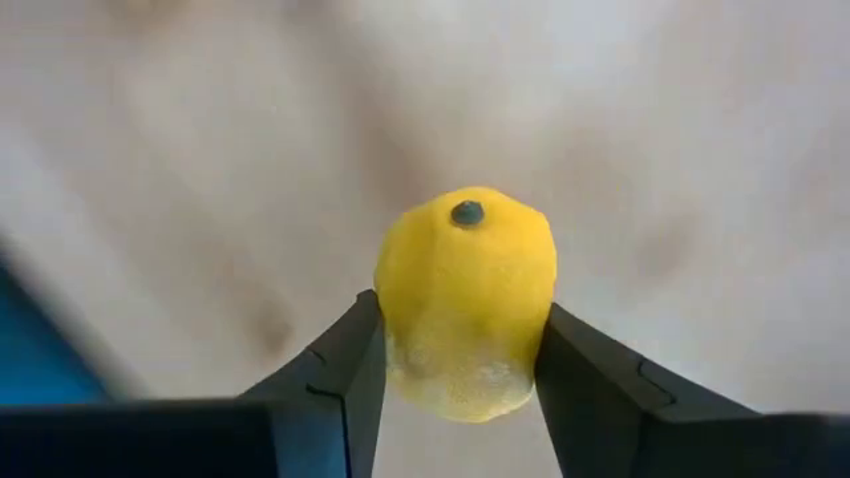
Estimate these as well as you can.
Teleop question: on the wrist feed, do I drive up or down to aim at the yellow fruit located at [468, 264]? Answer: up
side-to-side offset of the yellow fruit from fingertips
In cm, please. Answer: 0.2 to the left
